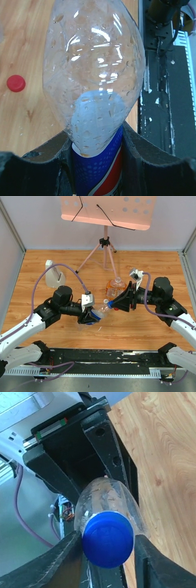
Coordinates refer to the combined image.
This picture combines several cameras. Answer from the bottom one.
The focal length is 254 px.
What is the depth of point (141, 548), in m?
0.114
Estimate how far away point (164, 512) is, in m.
0.470
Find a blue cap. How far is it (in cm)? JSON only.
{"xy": [108, 538], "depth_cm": 14.0}
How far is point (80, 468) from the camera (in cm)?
24.1
